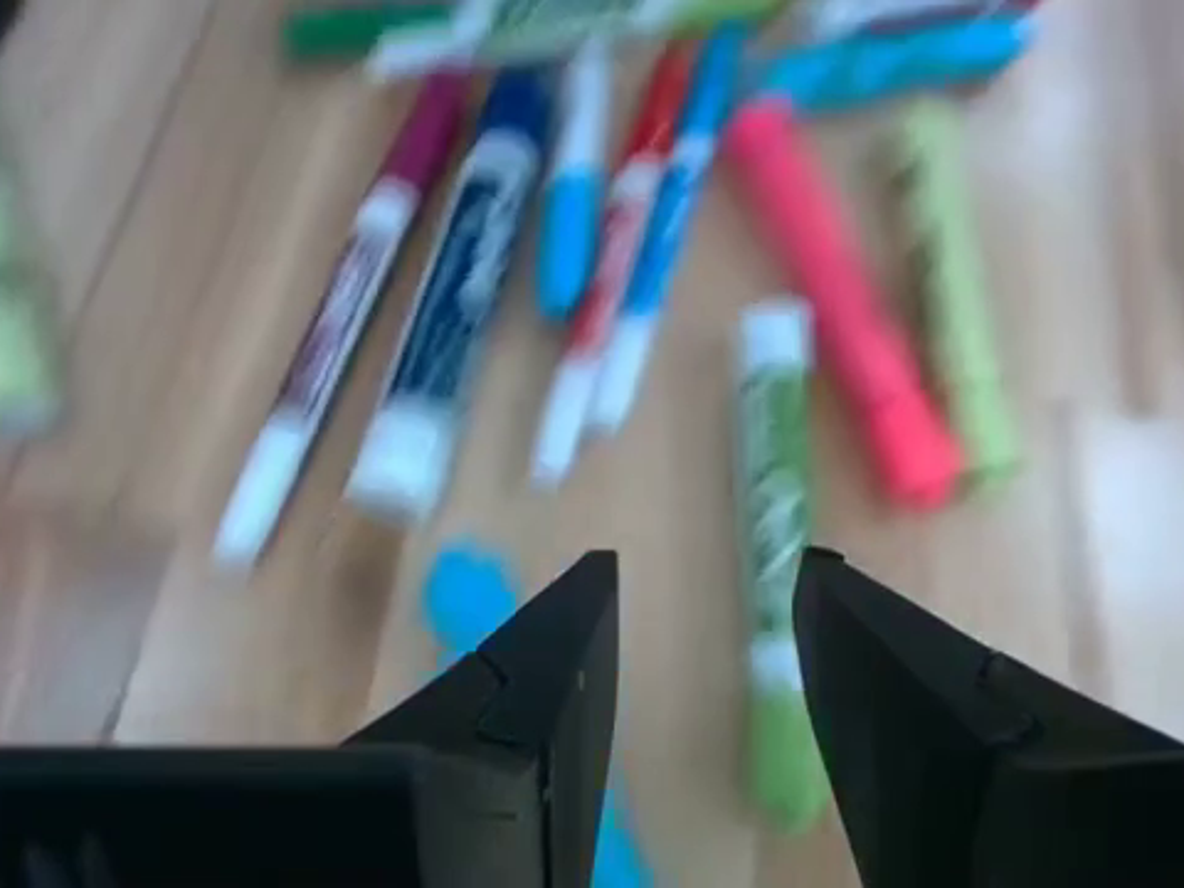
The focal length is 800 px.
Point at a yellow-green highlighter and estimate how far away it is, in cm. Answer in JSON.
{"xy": [921, 146], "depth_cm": 24.0}
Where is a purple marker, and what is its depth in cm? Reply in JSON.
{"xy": [427, 136], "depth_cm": 19.7}
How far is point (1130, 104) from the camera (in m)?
0.305
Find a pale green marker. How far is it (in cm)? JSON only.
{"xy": [790, 780], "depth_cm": 16.7}
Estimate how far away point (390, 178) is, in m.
0.189
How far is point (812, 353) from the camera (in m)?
0.221
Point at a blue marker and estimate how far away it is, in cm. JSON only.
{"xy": [709, 107], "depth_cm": 22.4}
